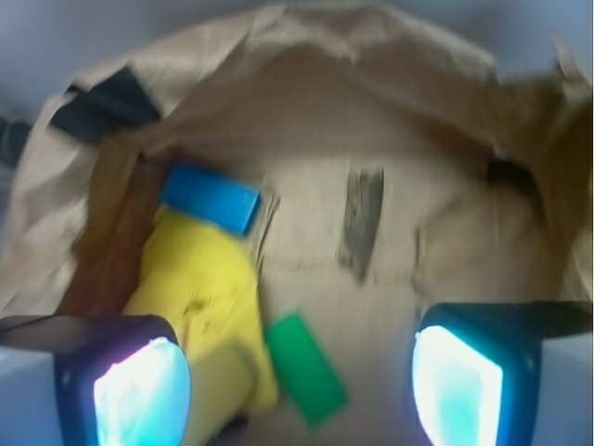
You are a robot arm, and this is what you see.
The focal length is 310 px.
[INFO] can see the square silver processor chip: no
[INFO] the spot at pixel (89, 113) or the spot at pixel (194, 130) in front: the spot at pixel (89, 113)
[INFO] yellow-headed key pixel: yellow-headed key not visible
[INFO] pixel of the yellow cloth: (195, 289)
[INFO] the paper bag at (371, 55) camera distance: 136 millimetres
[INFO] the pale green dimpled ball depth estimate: pale green dimpled ball not visible
[INFO] green block pixel: (306, 369)
[INFO] nearest pick (the spot at pixel (388, 322), the spot at pixel (283, 42)): the spot at pixel (283, 42)
